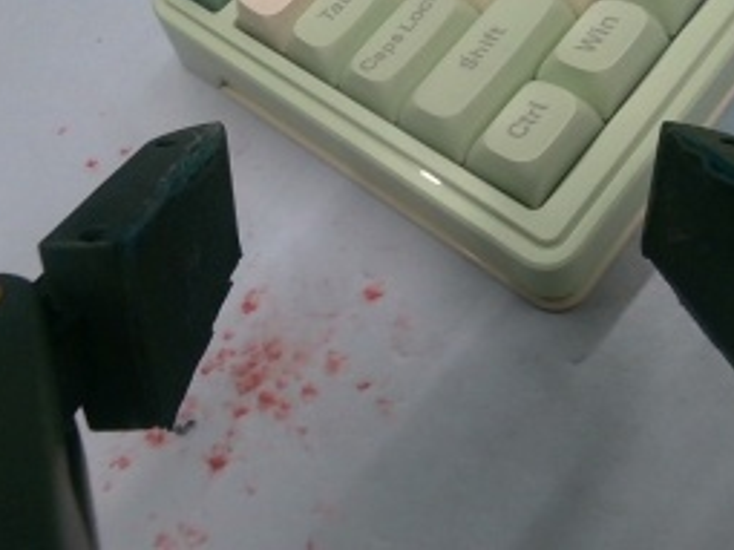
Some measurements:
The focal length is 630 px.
From the image, the width of the Ctrl key seen at (x=542, y=131) is estimated at 0.023 m.
Measured from the camera, the keyboard is 0.138 m away.
The Ctrl key seen at (x=542, y=131) sits 0.117 m from the camera.
